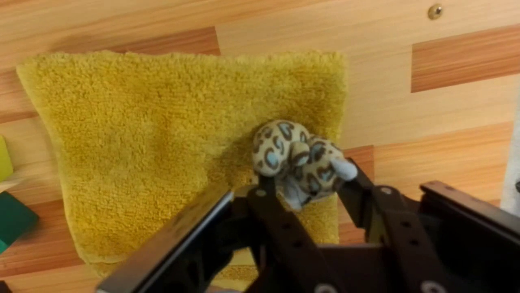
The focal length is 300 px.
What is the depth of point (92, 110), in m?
0.176
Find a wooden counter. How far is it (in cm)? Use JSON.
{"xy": [459, 57], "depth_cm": 16.8}
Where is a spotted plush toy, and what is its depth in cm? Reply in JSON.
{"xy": [284, 151], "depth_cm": 15.4}
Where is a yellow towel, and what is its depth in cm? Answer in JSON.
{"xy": [142, 134], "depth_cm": 18.1}
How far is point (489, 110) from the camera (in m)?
0.180
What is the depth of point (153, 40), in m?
0.167
